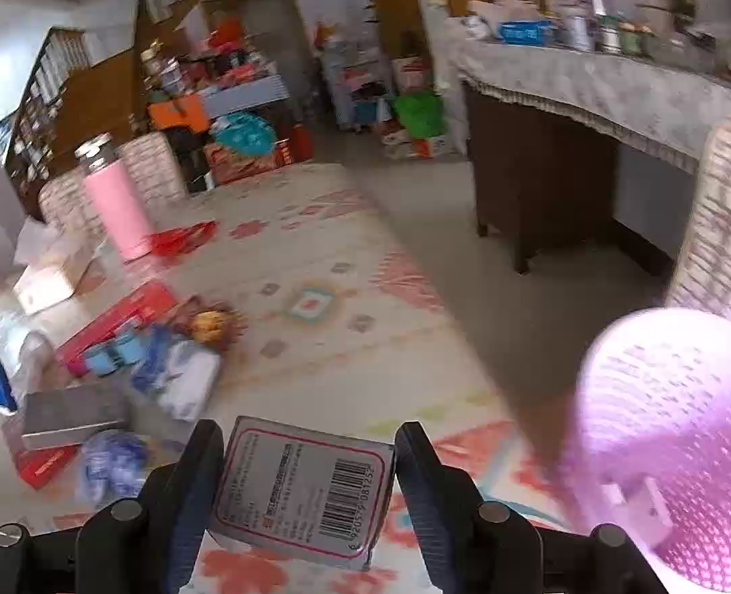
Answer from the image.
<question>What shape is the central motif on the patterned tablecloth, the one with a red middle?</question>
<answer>A diamond</answer>
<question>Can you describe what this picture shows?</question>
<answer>A black two-fingered gripper holds a small box with a printed label over a cluttered table with a patterned cloth, with a pink perforated basket to the right and a messy room behind.</answer>
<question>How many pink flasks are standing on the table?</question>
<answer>Just one</answer>
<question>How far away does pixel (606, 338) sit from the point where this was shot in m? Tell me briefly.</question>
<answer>0.23m from the camera.</answer>
